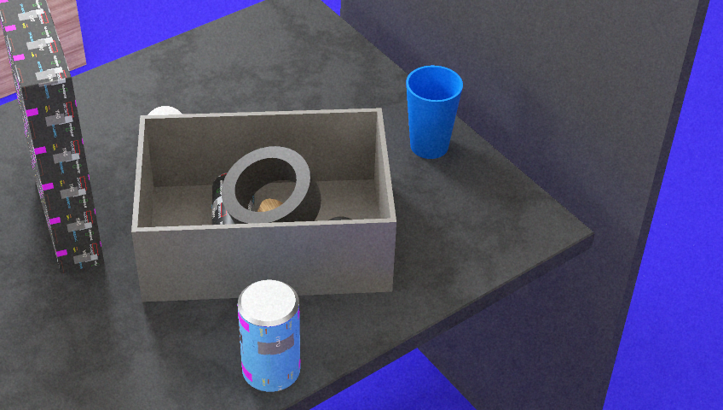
Q1. Tell me whether the cup at (432, 114) is closer to the camera than the can at (269, 335).
A1. nope

Q2. Which sits in front relative to the camera, the box at (52, 131) or the surface at (296, 143)? Answer in a sentence.
A2. From the camera's viewpoint, the closer of the box at (52, 131) and the surface at (296, 143) is the box at (52, 131).

Q3. How far off is the surface at (390, 267) from whoever took this picture (metres)? Answer in a sentence.
A3. The surface at (390, 267) is at a depth of 1.50 meters.

Q4. Is the surface at (593, 307) in excess of 0.9 meters from the lens?
A4. yep

Q5. Find the distance between the surface at (168, 292) and the camera. Measure in metres. Answer in a sentence.
A5. The surface at (168, 292) is at a depth of 1.50 meters.

